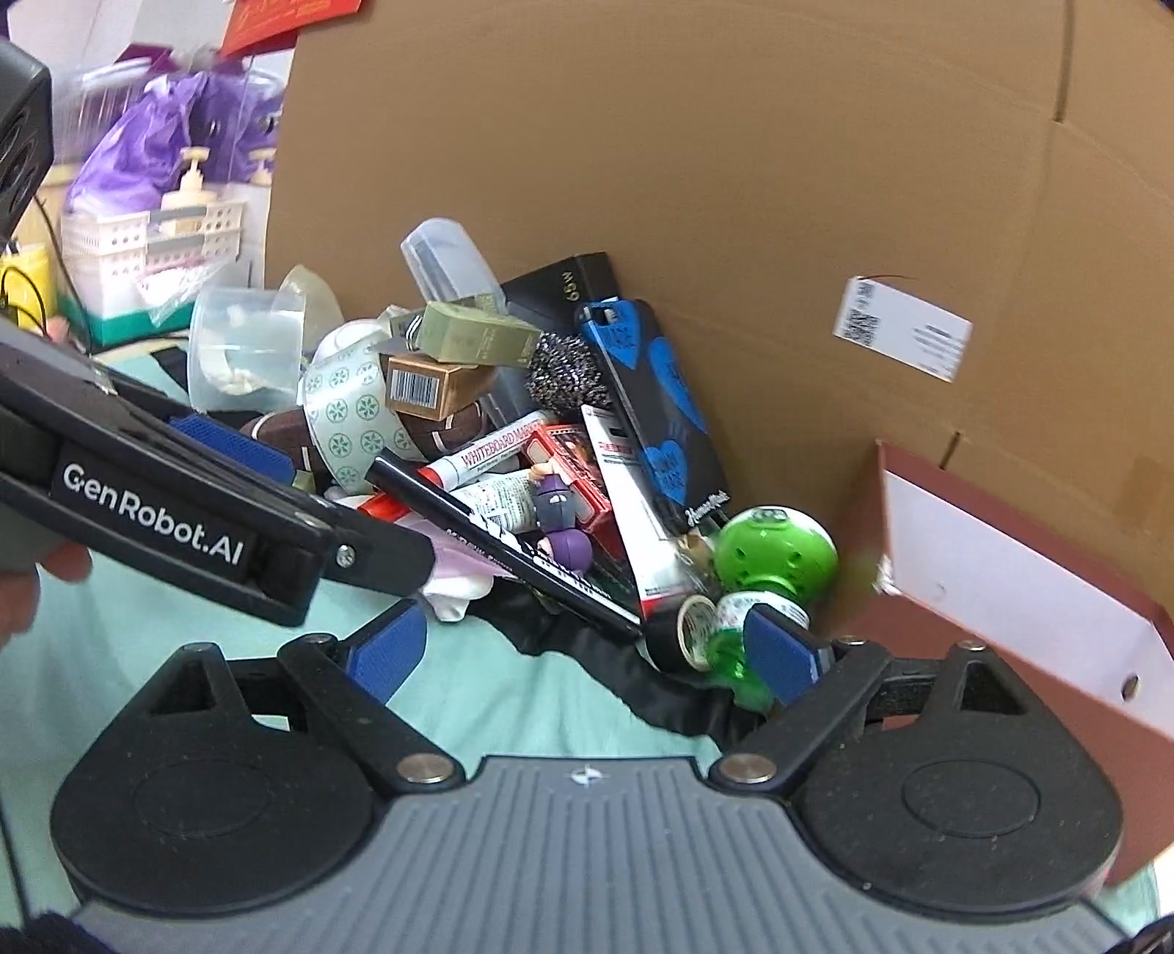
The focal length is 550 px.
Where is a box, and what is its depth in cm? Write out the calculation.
Position in the image: (430, 389)
Edge pixels: (429, 419), (439, 363)
Size in pixels = sqrt((439 - 429)^2 + (419 - 363)^2) = 57 px
Physical size: about 2.6 cm
Depth = focal length * physical size / size in pixels = 550 * 2.6 / 57 = 25.1 cm
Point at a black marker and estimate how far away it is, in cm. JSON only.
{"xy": [389, 475], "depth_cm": 21.4}
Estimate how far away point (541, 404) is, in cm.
31.6
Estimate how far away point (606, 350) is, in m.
0.29
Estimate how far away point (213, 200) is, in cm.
49.6
